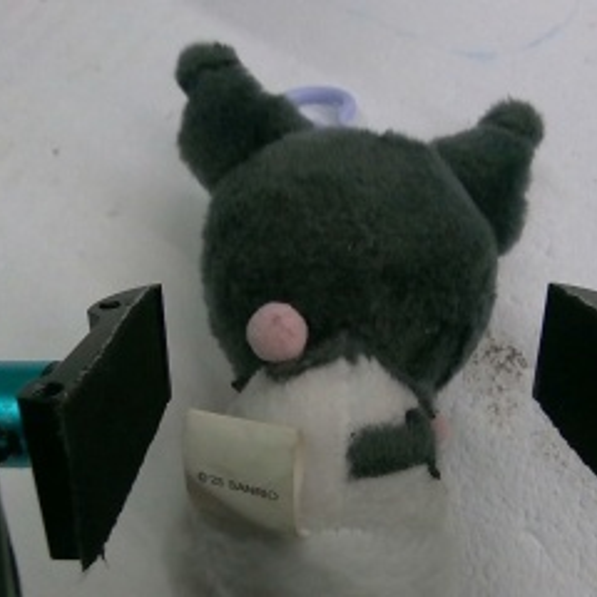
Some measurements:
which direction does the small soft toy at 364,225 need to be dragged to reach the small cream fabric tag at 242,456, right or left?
left

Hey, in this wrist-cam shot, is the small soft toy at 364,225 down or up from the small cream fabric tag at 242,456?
up

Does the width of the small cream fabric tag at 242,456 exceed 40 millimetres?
nope

